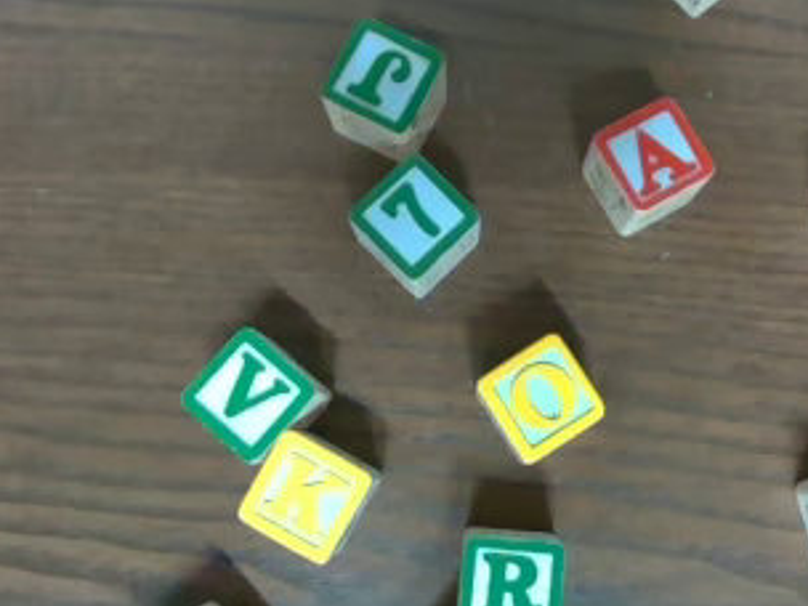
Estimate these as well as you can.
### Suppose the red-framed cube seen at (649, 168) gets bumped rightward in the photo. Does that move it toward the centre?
no

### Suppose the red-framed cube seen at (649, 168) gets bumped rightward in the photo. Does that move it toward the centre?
no

